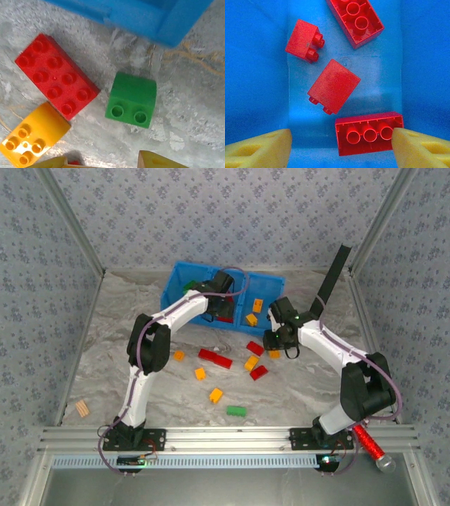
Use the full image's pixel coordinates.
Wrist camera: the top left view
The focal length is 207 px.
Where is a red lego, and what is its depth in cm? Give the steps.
Pixel: (57, 83)
Edge pixels: (28, 46), (84, 106)
Span in the image = √((84 − 28)² + (106 − 46)²) = 82 px
Physical span ≈ 6.2 cm
Depth = focal length × physical span / span in the image = 207 × 6.2 / 82 = 15.7 cm
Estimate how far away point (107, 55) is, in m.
0.167
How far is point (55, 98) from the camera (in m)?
0.156
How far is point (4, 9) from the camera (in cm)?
17.4
